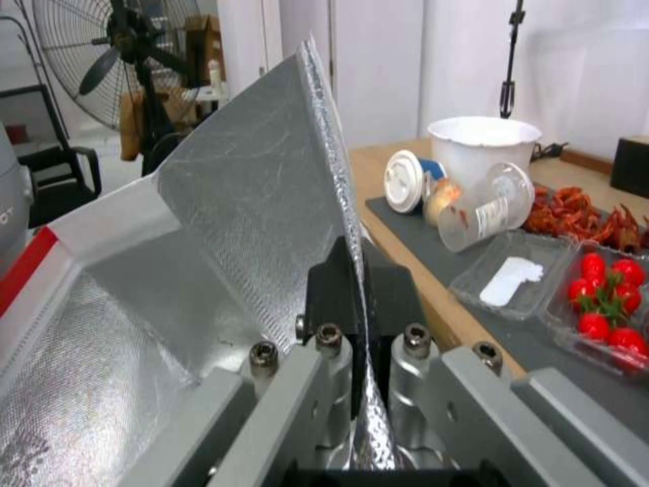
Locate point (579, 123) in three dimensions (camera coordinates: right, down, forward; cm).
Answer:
(64.0, -23.0, 82.0)

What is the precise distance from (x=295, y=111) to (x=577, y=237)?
1.668 ft

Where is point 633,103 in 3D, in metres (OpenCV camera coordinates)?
(0.663, -0.229, 0.700)

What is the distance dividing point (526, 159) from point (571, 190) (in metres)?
0.09

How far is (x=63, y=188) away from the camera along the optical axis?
1.91m

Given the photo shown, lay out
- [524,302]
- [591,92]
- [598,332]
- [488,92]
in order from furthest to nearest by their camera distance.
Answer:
1. [488,92]
2. [591,92]
3. [524,302]
4. [598,332]

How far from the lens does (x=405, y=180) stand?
0.61 m

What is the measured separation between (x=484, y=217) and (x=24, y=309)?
0.52m

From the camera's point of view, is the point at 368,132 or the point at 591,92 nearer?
the point at 591,92

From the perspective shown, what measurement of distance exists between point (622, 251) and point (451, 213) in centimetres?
24.1

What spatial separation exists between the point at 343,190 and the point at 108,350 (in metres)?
0.20

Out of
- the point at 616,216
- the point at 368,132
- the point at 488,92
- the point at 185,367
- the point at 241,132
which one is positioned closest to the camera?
the point at 241,132

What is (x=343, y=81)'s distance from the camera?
1.30 metres

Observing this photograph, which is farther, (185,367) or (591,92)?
(591,92)

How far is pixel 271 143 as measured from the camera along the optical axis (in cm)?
19.8

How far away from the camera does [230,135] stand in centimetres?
19.7

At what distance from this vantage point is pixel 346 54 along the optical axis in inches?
50.31

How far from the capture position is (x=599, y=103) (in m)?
0.76

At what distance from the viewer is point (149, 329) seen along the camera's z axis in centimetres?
24.8

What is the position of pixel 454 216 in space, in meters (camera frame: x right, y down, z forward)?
(0.195, -0.032, 0.496)

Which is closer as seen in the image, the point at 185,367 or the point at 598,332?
the point at 185,367

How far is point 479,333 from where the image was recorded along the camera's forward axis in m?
0.38
